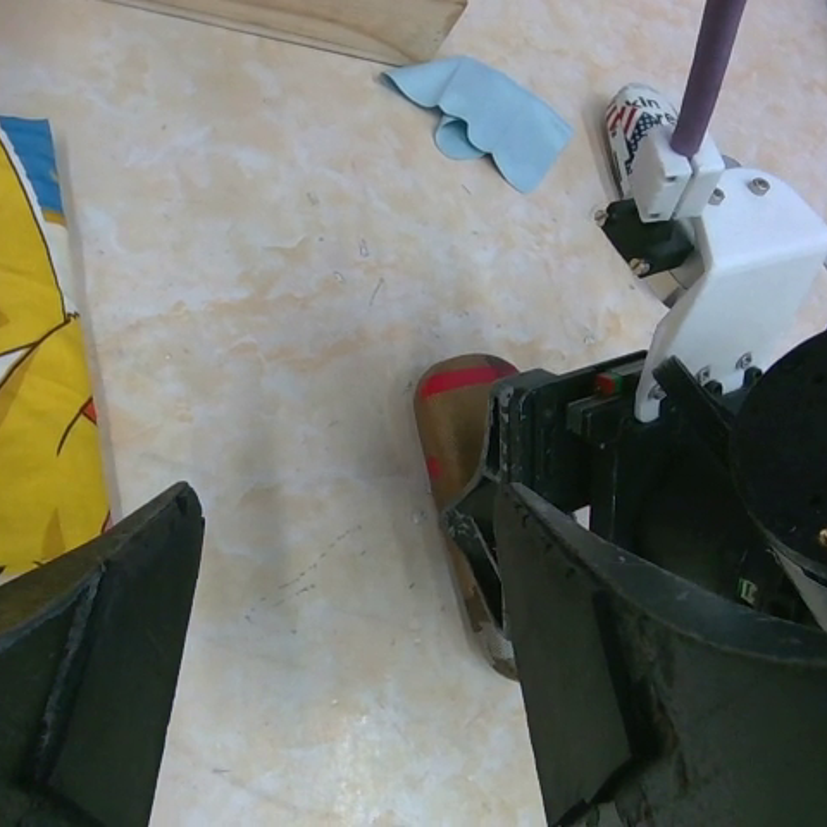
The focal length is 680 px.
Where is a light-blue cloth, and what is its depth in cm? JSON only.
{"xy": [495, 119], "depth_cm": 42.5}
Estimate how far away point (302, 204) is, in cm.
35.8
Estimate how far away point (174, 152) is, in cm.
33.6
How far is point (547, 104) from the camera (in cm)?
44.6
